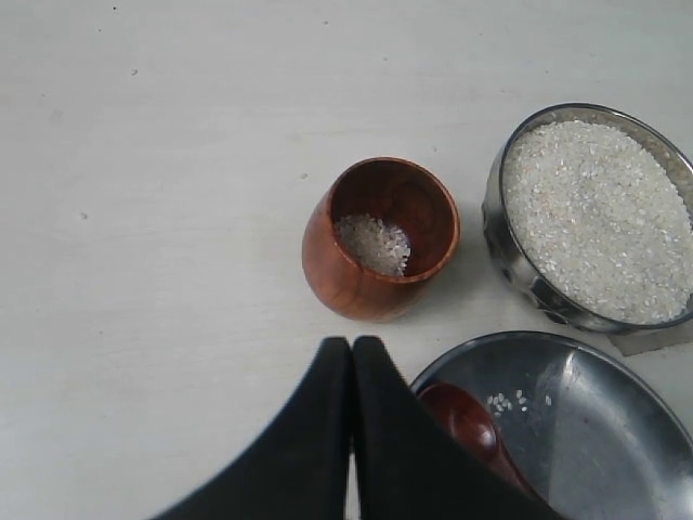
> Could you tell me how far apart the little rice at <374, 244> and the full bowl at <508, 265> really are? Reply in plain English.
Best guess: 7.4 cm.
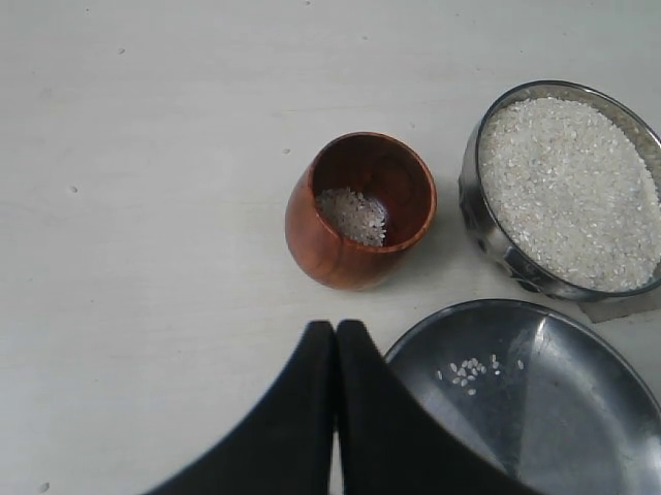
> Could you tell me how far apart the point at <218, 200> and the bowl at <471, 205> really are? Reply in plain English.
Best guess: 15.0 cm.
